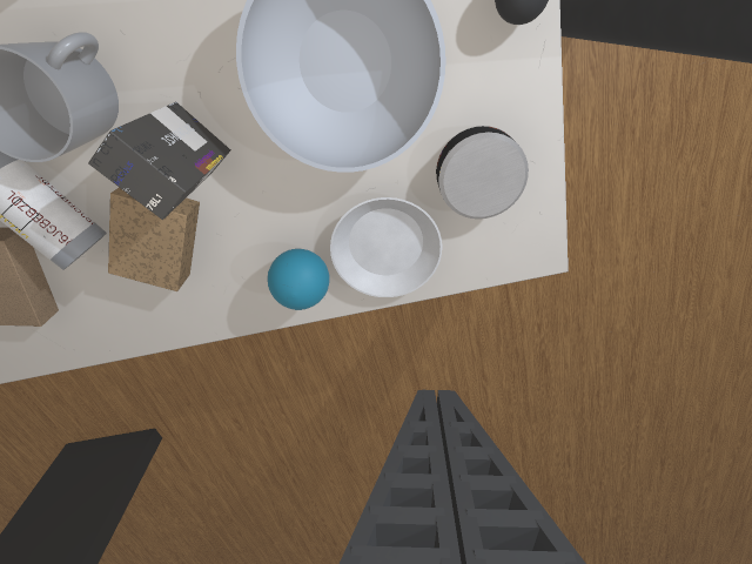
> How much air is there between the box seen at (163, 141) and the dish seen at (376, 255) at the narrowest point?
13 centimetres.
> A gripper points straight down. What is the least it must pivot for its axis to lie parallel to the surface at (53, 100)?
90 deg.
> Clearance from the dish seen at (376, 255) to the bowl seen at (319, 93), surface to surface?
5 centimetres.
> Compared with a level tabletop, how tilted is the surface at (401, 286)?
47 deg.
